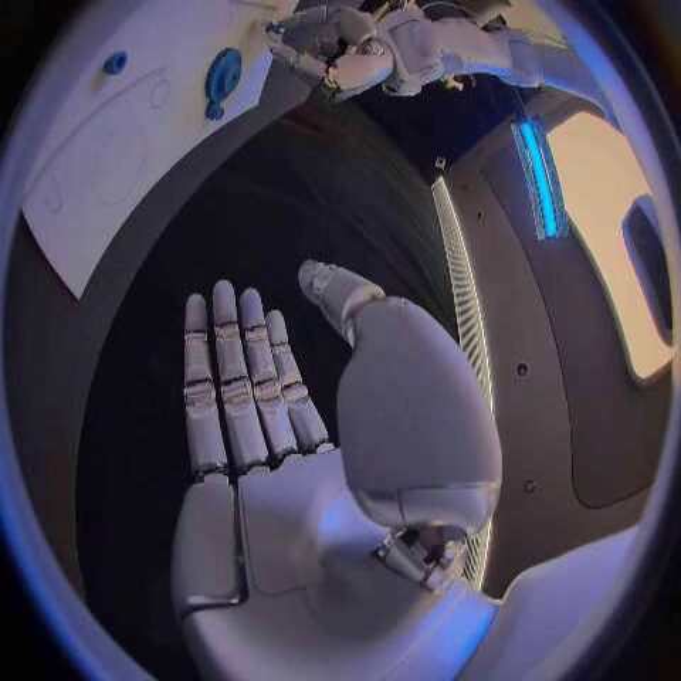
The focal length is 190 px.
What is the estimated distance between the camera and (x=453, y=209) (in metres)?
2.06

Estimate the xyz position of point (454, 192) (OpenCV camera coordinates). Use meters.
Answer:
(1.672, -1.678, 2.084)

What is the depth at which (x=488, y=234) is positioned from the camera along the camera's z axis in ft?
5.17

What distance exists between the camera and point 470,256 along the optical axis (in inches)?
68.79

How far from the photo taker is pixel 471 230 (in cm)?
178.0

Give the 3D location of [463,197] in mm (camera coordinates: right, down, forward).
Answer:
(1688, -1520, 1941)

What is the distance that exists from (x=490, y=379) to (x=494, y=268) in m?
0.89

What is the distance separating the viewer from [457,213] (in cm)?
199.6

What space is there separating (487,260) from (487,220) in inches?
17.47

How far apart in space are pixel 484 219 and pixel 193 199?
8.444 feet

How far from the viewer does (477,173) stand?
177.3 cm

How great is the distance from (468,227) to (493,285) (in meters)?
0.75

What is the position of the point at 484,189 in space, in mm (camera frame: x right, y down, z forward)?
(1844, -1507, 1664)

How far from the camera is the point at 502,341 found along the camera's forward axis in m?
1.29

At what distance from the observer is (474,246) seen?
5.638ft

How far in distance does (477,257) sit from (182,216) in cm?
235.9

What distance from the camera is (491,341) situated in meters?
1.39
